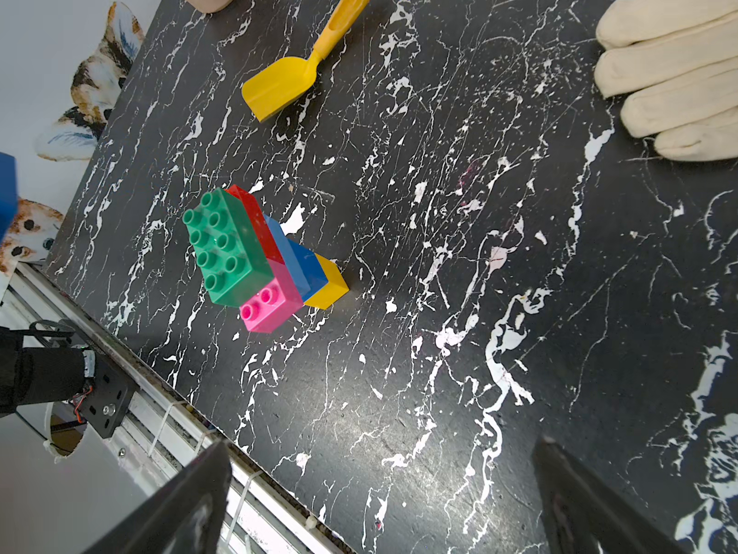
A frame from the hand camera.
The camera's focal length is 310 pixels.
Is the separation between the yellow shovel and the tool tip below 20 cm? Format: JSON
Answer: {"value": false}
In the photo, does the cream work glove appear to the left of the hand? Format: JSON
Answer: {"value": false}
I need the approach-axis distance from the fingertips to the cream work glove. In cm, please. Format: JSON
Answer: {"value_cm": 18.2}
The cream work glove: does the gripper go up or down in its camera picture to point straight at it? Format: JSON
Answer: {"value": "up"}
